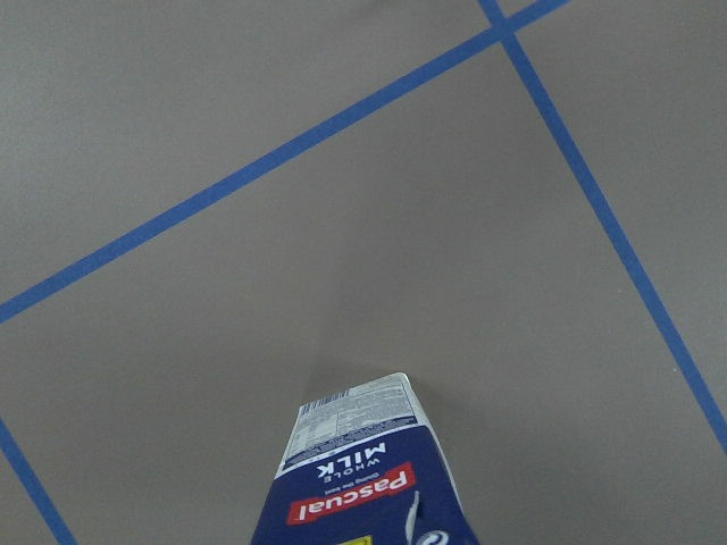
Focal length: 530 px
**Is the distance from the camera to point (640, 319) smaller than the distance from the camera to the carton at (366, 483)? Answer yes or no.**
No

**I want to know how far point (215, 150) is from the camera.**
332 mm

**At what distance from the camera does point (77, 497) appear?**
333 mm

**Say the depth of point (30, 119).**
328 mm

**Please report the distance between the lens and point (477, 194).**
337 mm

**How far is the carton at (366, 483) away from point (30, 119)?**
301 mm

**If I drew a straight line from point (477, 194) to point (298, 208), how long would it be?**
115 mm

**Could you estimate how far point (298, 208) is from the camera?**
335 mm

